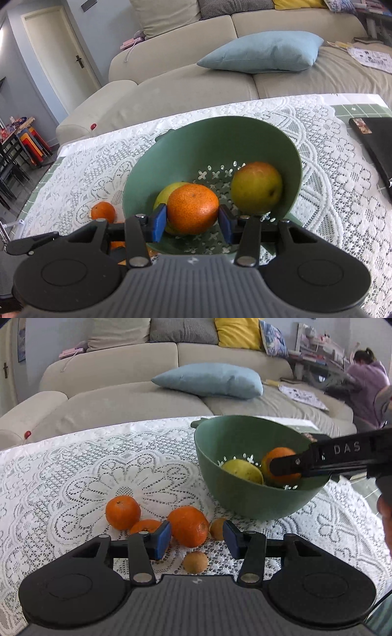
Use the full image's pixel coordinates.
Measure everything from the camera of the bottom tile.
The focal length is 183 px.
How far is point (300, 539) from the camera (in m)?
0.09
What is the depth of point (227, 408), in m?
0.62
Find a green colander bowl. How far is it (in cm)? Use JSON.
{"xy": [245, 499], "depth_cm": 18.3}
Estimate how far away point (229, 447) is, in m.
0.32
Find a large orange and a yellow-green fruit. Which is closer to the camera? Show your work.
Large orange: at (188, 526), depth ~ 17.7 cm
Yellow-green fruit: at (241, 470), depth ~ 21.3 cm
Depths: 17.7 < 21.3
Closer: large orange
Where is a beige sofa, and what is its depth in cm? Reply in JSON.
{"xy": [122, 399], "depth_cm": 60.2}
